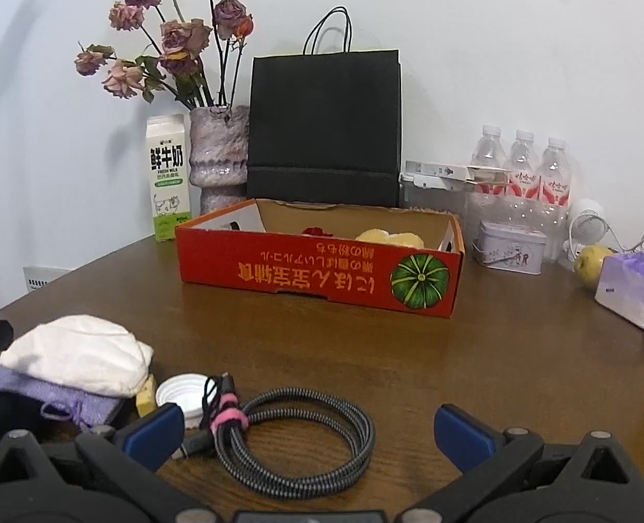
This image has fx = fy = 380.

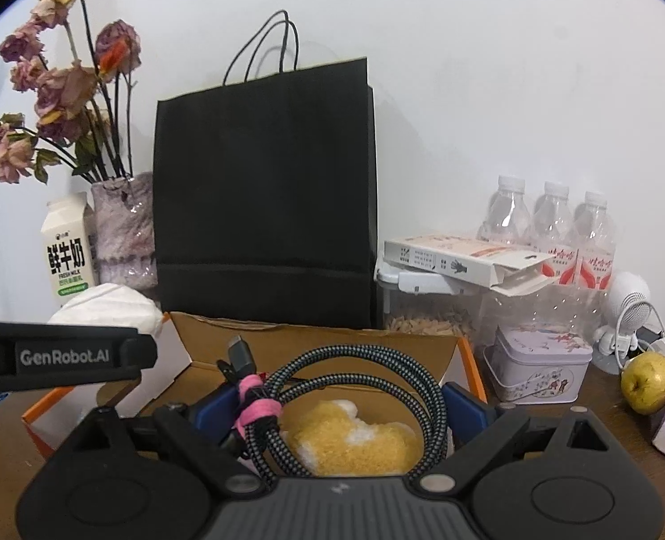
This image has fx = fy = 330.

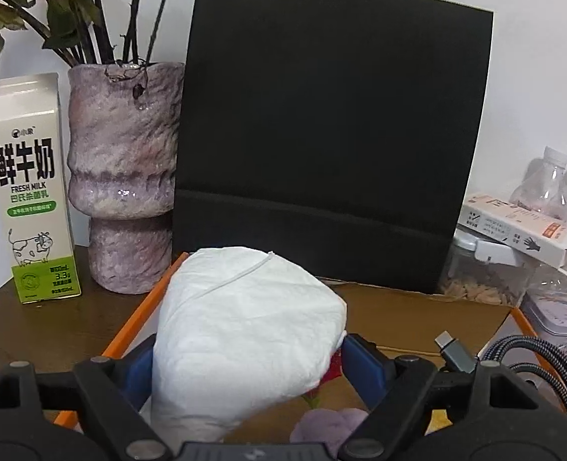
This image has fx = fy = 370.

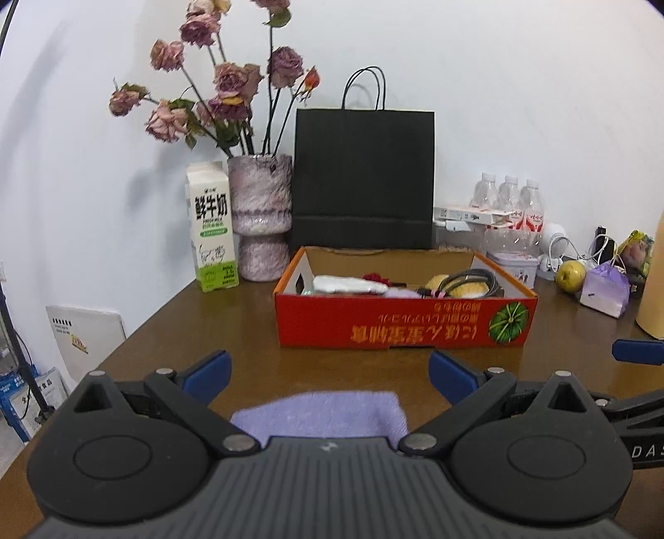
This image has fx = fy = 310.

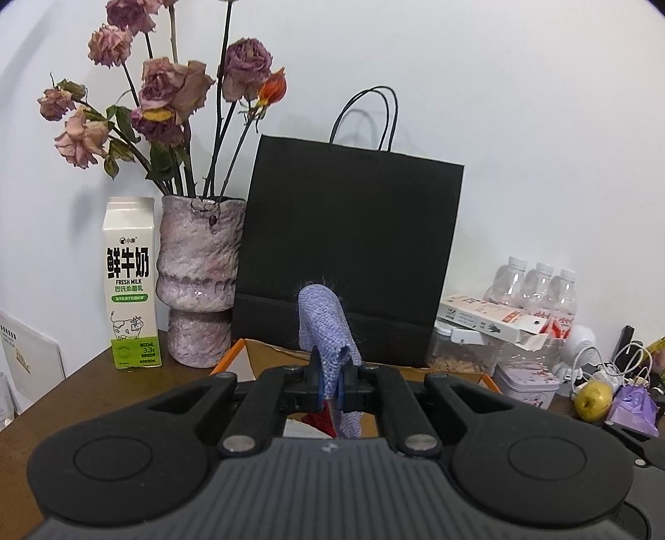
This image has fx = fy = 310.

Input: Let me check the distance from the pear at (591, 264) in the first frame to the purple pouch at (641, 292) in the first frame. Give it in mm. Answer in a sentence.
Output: The distance separating the pear at (591, 264) in the first frame and the purple pouch at (641, 292) in the first frame is roughly 105mm.
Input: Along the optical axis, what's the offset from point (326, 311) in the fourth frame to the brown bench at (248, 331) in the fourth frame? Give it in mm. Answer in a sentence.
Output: With point (326, 311) in the fourth frame set to zero depth, the brown bench at (248, 331) in the fourth frame sits at 62mm.
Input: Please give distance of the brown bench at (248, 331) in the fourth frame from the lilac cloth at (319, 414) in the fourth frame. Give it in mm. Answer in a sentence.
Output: The segment joining the brown bench at (248, 331) in the fourth frame and the lilac cloth at (319, 414) in the fourth frame has a length of 217mm.
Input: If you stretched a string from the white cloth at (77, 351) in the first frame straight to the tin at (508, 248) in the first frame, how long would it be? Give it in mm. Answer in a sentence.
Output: Measured in 3D, the distance from the white cloth at (77, 351) in the first frame to the tin at (508, 248) in the first frame is 558mm.
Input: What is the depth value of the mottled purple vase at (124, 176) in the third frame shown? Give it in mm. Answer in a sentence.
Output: Looking through the camera, the mottled purple vase at (124, 176) in the third frame shown is about 311mm away.
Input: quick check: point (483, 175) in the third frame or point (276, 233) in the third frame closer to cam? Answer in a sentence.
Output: Of the two, point (483, 175) in the third frame and point (276, 233) in the third frame, the one nearest the camera is point (276, 233) in the third frame.
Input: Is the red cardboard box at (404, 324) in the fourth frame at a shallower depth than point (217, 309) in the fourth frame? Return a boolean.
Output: true
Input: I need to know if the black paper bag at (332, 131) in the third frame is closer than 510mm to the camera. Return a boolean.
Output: true
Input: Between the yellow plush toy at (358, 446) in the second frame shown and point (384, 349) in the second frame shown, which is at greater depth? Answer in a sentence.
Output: Given the yellow plush toy at (358, 446) in the second frame shown and point (384, 349) in the second frame shown, the farther one from the lens is the yellow plush toy at (358, 446) in the second frame shown.
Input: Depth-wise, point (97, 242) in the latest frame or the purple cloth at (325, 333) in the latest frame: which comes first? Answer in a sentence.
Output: Looking at point (97, 242) in the latest frame and the purple cloth at (325, 333) in the latest frame, what sits nearer the lens is the purple cloth at (325, 333) in the latest frame.
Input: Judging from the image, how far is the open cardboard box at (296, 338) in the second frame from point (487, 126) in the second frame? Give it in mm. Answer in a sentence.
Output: The direct distance between the open cardboard box at (296, 338) in the second frame and point (487, 126) in the second frame works out to 333mm.
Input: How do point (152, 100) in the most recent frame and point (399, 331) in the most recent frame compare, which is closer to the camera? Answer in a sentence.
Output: Measured from the camera, the closer of point (152, 100) in the most recent frame and point (399, 331) in the most recent frame is point (152, 100) in the most recent frame.
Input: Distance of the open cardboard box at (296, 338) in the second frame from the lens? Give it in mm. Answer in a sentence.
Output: Relative to the camera, the open cardboard box at (296, 338) in the second frame sits at a depth of 326mm.
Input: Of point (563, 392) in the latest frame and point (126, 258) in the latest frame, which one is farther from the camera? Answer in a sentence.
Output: Between point (126, 258) in the latest frame and point (563, 392) in the latest frame, the more distant from the lens is point (563, 392) in the latest frame.
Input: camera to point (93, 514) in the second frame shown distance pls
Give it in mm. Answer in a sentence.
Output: Seen from the camera, point (93, 514) in the second frame shown lies at a depth of 33mm.
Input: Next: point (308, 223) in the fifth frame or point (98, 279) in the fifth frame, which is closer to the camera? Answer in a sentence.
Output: Of point (308, 223) in the fifth frame and point (98, 279) in the fifth frame, the lower depth value goes to point (308, 223) in the fifth frame.
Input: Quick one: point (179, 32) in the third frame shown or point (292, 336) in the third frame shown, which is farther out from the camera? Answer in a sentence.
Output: Between point (292, 336) in the third frame shown and point (179, 32) in the third frame shown, the more distant from the lens is point (179, 32) in the third frame shown.
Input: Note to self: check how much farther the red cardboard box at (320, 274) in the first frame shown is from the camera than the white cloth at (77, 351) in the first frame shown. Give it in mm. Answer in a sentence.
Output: From the viewpoint, the red cardboard box at (320, 274) in the first frame shown is farther than the white cloth at (77, 351) in the first frame shown by approximately 183mm.
